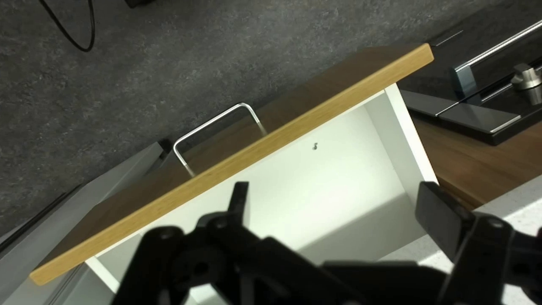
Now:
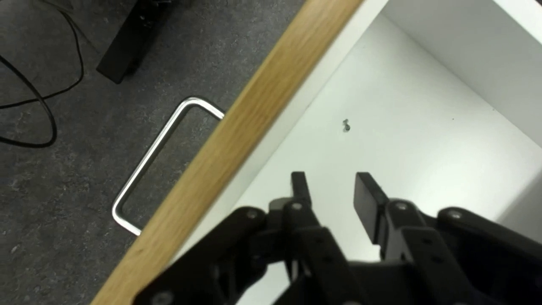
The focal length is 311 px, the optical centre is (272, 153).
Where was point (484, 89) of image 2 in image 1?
[383, 140]
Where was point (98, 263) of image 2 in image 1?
[46, 155]
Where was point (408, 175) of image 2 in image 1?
[327, 170]
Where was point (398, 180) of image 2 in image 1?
[321, 171]
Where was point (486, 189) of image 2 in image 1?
[364, 194]
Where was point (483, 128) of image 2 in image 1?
[376, 160]
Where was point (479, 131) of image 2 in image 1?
[374, 161]
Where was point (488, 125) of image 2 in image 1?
[380, 160]
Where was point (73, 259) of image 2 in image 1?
[24, 144]
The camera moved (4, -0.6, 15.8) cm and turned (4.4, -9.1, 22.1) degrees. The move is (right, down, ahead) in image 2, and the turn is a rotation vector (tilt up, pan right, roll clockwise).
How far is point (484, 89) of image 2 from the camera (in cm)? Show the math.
Same point in image 1: (383, 140)
Lens distortion: small
With the camera's turn undone = (383, 140) rotated by (-4.4, 9.1, -22.1) degrees = (431, 110)
Disparity in x = 431 - 484 = -53 px
Pixels from centre = 431 - 272 = 159 px
Depth = (focal length * move right - pixels from centre * move ahead) / disparity = (311 * 4 - 159 * 15.8) / (-53) = (1244 - 2512.2) / (-53) = -1268.2 / (-53) = 23.9 cm
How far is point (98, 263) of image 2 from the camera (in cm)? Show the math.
Same point in image 1: (46, 155)
Lens distortion: small
With the camera's turn undone = (46, 155) rotated by (-4.4, 9.1, -22.1) degrees = (131, 247)
Disparity in x = 131 - 98 = 33 px
Pixels from centre = 131 - 272 = -141 px
Depth = (focal length * move right - pixels from centre * move ahead) / disparity = (311 * 4 - (-141) * 15.8) / 33 = (1244 - (-2227.8)) / 33 = 3471.8 / 33 = 105.2 cm
